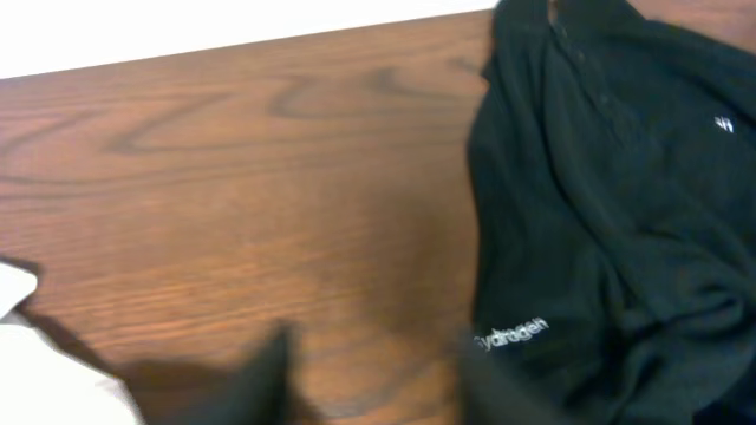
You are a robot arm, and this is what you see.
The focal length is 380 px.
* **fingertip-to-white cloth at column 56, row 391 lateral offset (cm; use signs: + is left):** 19.5
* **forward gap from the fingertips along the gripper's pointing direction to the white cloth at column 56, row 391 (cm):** 9.2
